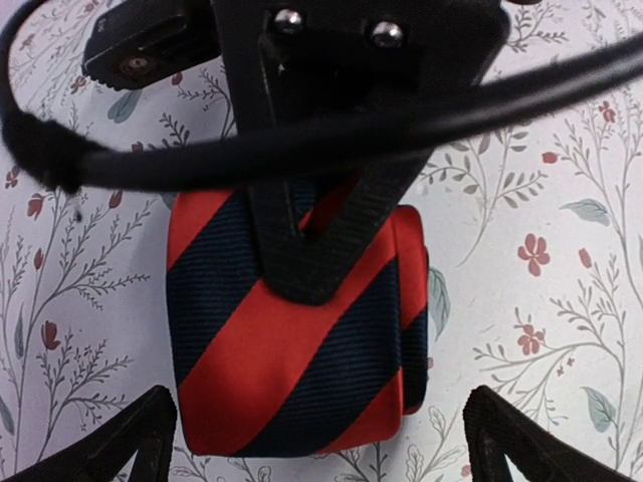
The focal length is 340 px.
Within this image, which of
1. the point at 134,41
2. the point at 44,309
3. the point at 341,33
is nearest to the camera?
the point at 341,33

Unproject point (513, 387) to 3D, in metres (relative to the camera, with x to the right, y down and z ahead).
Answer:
(0.079, 0.061, 0.115)

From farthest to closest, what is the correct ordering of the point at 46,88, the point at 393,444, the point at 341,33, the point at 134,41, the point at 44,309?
the point at 46,88 > the point at 44,309 > the point at 393,444 > the point at 134,41 > the point at 341,33

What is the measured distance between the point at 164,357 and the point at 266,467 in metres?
0.062

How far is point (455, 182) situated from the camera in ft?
0.439

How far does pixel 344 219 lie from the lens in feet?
0.243

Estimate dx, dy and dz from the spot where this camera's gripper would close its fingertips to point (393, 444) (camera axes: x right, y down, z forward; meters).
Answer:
(0.029, 0.029, 0.021)

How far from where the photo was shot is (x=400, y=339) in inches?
2.91

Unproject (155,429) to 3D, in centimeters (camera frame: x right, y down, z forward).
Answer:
(-4.7, 5.6, 8.0)

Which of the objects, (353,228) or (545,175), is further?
(545,175)

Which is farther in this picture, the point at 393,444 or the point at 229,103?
the point at 229,103

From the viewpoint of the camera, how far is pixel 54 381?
0.421ft

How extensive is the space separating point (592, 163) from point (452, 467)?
15.5 cm

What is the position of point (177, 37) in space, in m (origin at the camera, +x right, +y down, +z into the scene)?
(-0.048, -0.068, 0.096)

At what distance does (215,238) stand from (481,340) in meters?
0.105

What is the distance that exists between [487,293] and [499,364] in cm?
2.9

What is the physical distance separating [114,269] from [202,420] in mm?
94

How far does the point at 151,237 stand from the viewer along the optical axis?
0.455 ft

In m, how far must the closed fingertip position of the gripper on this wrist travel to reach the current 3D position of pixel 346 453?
0.041

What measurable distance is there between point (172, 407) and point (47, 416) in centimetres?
11.0

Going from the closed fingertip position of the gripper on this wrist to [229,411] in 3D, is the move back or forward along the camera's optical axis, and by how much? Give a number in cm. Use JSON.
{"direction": "back", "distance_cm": 1.9}

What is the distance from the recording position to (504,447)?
0.219 feet

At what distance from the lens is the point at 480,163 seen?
0.135 m

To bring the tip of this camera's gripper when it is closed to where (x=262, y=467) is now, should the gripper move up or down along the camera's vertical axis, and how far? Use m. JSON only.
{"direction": "down", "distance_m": 0.042}

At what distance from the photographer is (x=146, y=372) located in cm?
12.7

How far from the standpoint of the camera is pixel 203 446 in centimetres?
7.8

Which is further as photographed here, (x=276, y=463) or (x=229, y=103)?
(x=229, y=103)
